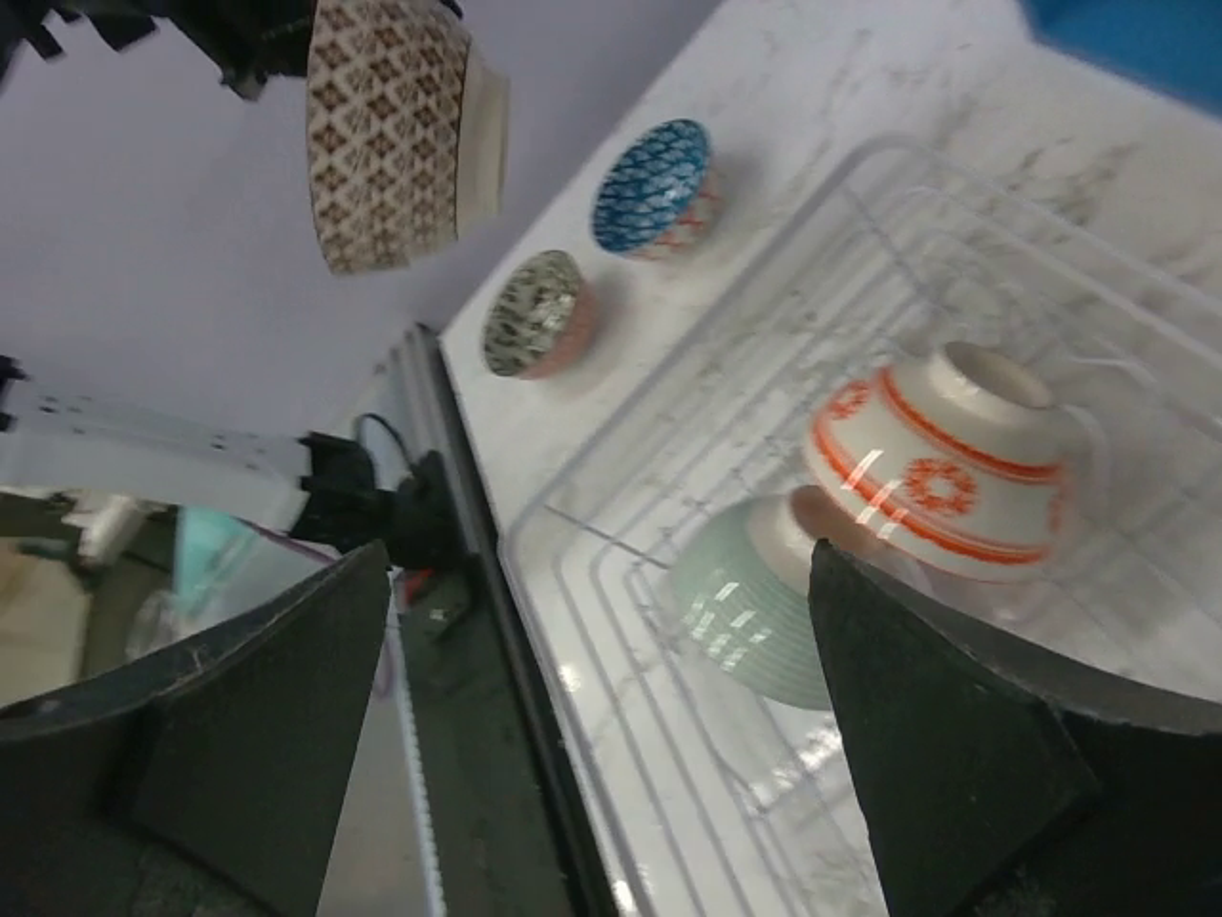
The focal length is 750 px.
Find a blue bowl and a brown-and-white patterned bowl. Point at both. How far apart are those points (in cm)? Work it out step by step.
Blue bowl: at (659, 199), depth: about 62.5 cm
Brown-and-white patterned bowl: at (541, 323), depth: about 67.1 cm
Gap across the image: about 14.1 cm
Depth gap = 67.1 - 62.5 = 4.6 cm
Straight-line distance = sqrt(gap across the image^2 + depth gap^2) = sqrt(14.1^2 + 4.6^2) = 14.8 cm
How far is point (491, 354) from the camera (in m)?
0.649
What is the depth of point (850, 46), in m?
0.559
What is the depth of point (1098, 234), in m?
0.386
